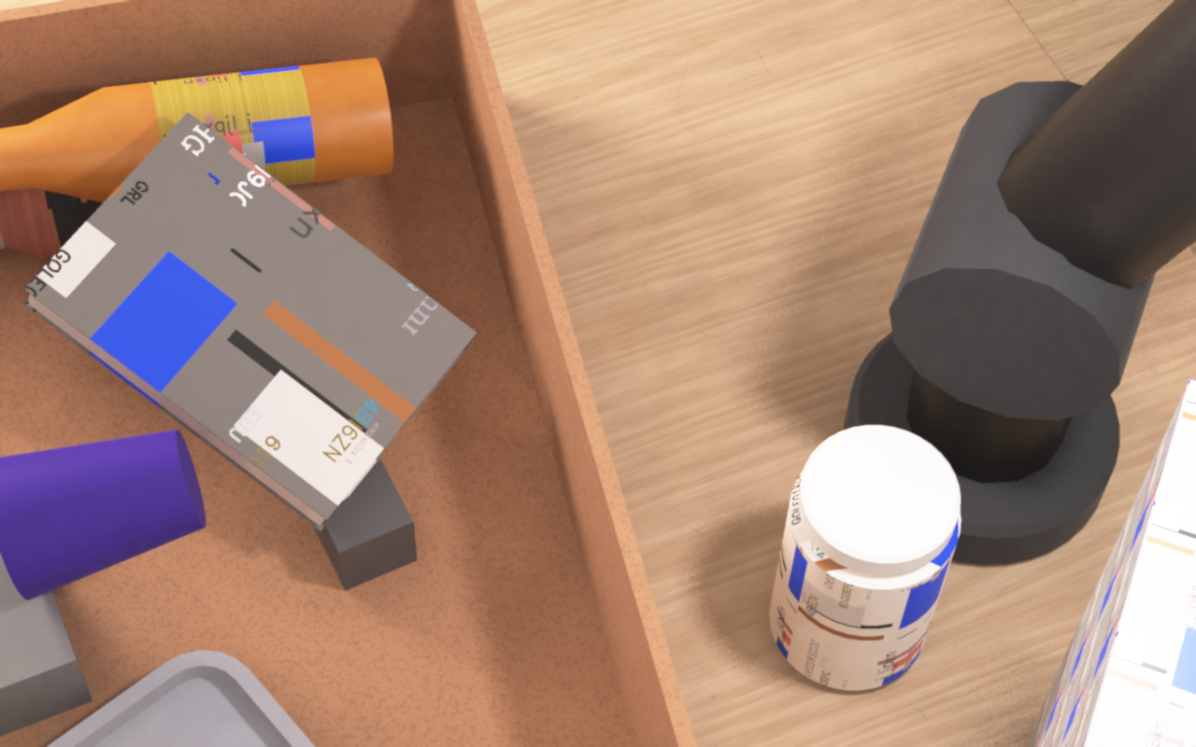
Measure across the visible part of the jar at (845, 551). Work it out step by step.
Real size: about 7.3 cm
Edges: (784, 531), (943, 583)
Size in pixels = sqrt((943 - 784)^2 + (583 - 531)^2) = 167 px
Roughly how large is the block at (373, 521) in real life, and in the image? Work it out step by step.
Real size: about 4.3 cm
Edges: (323, 547), (404, 507)
Size in pixels = sqrt((404 - 323)^2 + (547 - 507)^2) = 90 px
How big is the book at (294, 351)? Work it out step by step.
Real size: about 17.7 cm
Edges: (102, 205), (399, 432)
Size in pixels = sqrt((399 - 102)^2 + (432 - 205)^2) = 374 px
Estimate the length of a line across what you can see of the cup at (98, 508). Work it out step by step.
Real size: about 5.6 cm
Edges: (88, 444), (108, 567)
Size in pixels = sqrt((108 - 88)^2 + (567 - 444)^2) = 125 px
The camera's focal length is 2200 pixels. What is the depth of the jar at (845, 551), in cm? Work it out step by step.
Distance from the camera = focal length * real size / size in pixels = 2200 * 7.3 / 167 = 96.2 cm
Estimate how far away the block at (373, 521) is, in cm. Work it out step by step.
Distance from the camera = focal length * real size / size in pixels = 2200 * 4.3 / 90 = 105.1 cm
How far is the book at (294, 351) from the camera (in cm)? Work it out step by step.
Distance from the camera = focal length * real size / size in pixels = 2200 * 17.7 / 374 = 104.1 cm
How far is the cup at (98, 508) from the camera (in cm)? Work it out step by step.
Distance from the camera = focal length * real size / size in pixels = 2200 * 5.6 / 125 = 98.6 cm
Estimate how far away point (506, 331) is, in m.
1.146
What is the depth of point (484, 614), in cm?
105.5
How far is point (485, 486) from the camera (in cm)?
109.4
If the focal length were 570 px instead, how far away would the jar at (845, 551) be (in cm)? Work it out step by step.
Distance from the camera = focal length * real size / size in pixels = 570 * 7.3 / 167 = 24.9 cm
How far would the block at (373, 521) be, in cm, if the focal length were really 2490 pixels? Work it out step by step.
Distance from the camera = focal length * real size / size in pixels = 2490 * 4.3 / 90 = 119.0 cm
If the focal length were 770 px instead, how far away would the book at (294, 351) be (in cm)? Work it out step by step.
Distance from the camera = focal length * real size / size in pixels = 770 * 17.7 / 374 = 36.4 cm
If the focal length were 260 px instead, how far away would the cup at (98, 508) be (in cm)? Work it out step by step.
Distance from the camera = focal length * real size / size in pixels = 260 * 5.6 / 125 = 11.6 cm
